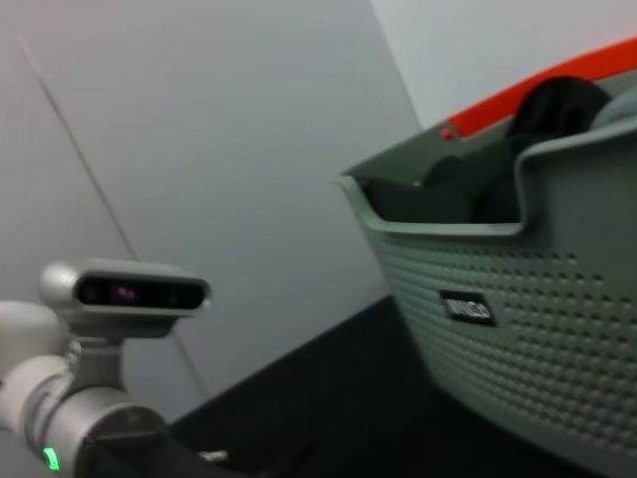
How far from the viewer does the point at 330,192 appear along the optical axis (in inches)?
32.57

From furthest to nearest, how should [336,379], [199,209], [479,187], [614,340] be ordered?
[199,209], [336,379], [479,187], [614,340]

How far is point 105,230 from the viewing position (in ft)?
2.40

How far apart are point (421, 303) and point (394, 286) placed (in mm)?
48

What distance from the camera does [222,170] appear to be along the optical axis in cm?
77.7

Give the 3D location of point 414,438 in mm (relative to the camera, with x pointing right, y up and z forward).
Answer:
(69, -142, 502)

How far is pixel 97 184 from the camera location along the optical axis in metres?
0.73

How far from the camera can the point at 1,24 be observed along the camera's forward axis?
2.276ft

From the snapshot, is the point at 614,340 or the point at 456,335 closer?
the point at 614,340

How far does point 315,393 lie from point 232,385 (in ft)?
0.52

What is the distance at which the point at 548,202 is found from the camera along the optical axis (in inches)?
11.63

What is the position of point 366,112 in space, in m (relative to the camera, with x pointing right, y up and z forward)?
(0.058, 0.153, 0.844)

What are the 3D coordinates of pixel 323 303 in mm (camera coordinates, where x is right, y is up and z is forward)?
(6, -76, 826)

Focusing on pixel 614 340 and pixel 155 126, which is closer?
pixel 614 340

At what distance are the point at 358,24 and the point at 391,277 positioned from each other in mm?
431

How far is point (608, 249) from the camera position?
0.923ft

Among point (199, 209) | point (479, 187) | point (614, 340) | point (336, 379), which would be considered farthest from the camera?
point (199, 209)

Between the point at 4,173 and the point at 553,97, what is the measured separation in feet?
1.70

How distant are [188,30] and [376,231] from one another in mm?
403

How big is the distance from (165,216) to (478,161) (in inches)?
15.43

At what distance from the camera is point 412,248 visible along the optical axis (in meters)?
0.44

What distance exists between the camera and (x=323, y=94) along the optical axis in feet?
2.70

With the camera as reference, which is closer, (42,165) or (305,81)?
(42,165)
